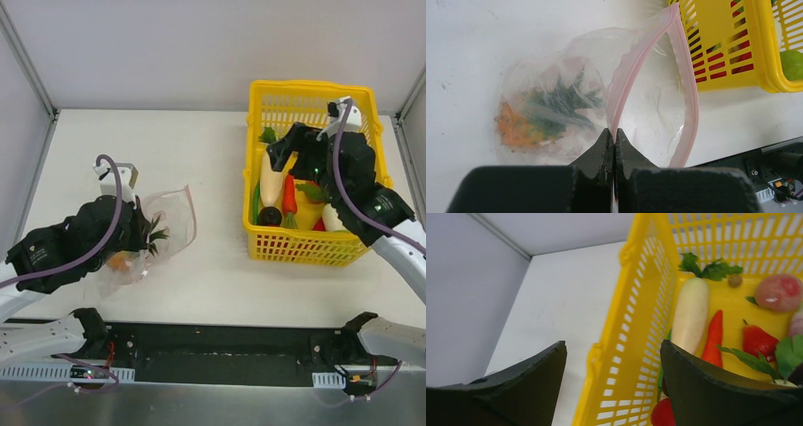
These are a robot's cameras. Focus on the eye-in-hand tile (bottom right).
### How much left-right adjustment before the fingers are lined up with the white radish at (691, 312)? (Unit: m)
For the white radish at (691, 312): 0.159 meters right.

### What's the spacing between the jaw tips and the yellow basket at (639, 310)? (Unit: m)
Looks like 0.183 meters.

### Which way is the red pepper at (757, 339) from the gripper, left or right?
I'm going with right.

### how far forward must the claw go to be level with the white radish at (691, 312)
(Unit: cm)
The white radish at (691, 312) is 18.2 centimeters ahead.

